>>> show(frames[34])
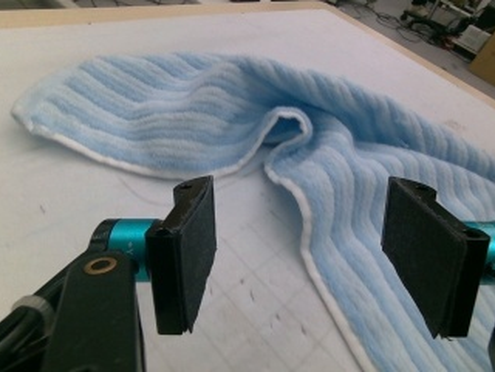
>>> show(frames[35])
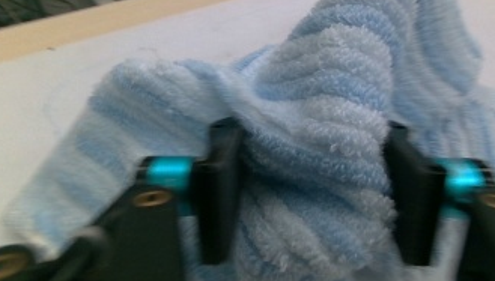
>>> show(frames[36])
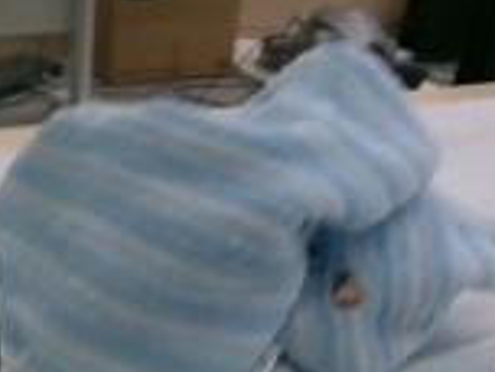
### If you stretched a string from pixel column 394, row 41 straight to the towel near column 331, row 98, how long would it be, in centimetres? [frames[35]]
3 cm.

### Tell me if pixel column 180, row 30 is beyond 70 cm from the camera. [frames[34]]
No.

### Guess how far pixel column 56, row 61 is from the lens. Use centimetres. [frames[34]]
27 cm.

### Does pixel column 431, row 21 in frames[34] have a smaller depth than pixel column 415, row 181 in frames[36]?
No.

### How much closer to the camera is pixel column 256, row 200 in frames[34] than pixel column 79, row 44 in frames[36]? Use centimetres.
173 cm.

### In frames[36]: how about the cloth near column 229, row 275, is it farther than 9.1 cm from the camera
Yes.

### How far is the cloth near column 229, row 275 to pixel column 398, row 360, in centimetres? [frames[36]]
8 cm.

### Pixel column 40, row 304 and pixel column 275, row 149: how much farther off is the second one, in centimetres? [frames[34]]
17 cm.

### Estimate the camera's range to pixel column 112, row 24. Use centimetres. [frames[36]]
237 cm.

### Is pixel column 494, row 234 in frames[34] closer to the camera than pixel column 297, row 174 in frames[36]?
Yes.

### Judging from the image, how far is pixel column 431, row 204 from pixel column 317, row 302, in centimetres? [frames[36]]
5 cm.

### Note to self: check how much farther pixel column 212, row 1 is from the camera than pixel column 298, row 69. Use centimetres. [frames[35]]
18 cm.

